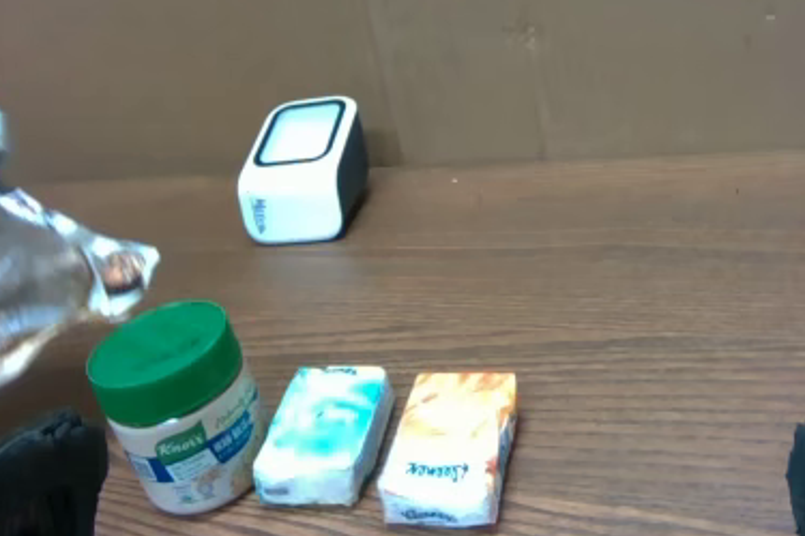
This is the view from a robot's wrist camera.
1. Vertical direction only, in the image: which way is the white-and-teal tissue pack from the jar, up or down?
down
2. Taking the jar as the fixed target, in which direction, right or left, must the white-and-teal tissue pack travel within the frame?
left
